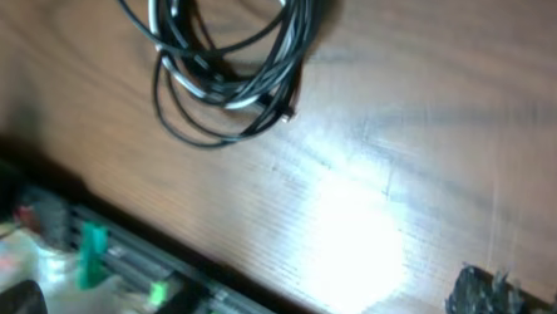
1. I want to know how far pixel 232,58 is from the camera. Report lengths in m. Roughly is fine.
Pixel 232,58 sits about 0.30 m away.
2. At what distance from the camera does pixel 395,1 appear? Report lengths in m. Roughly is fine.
0.24 m or so.
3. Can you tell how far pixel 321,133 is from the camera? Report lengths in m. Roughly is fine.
The camera is 0.29 m from pixel 321,133.
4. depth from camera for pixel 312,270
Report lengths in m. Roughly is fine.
It's about 0.32 m away.
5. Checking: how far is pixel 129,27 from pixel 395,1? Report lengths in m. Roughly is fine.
0.21 m or so.
